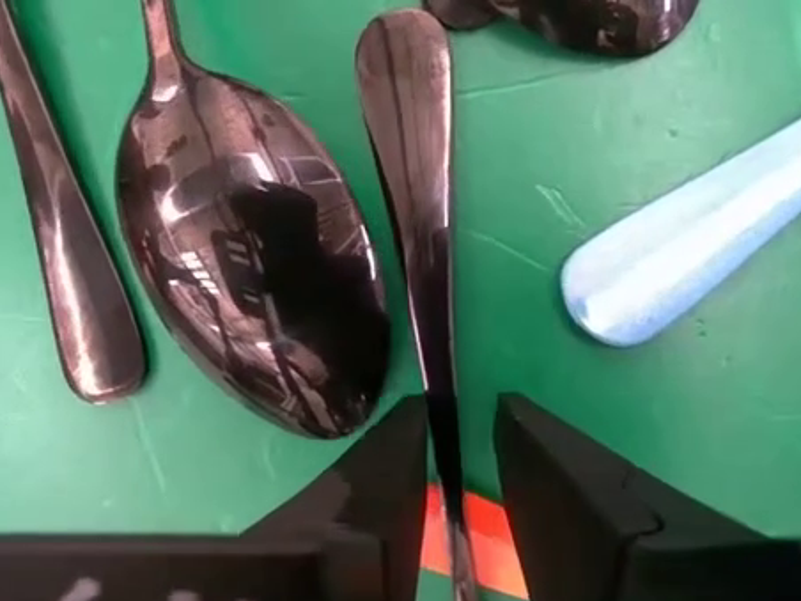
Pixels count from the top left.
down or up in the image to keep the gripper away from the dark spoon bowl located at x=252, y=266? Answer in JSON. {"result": "down"}
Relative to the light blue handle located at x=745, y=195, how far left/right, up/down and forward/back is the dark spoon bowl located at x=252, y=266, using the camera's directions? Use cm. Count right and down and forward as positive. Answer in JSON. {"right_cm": -7, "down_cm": 1, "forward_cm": -1}
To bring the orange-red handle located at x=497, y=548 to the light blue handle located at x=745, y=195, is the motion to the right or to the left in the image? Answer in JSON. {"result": "right"}
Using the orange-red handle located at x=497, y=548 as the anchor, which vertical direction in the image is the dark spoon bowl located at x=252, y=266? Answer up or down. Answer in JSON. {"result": "up"}
